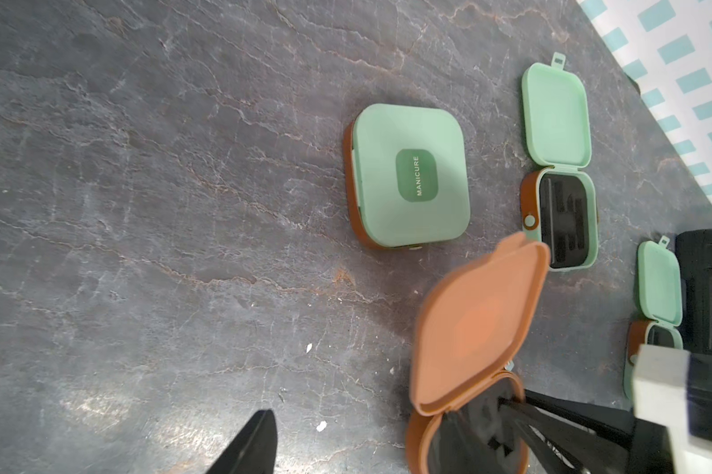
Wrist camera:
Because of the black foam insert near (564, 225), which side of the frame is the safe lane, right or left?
Left
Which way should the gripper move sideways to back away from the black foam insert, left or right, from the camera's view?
Left
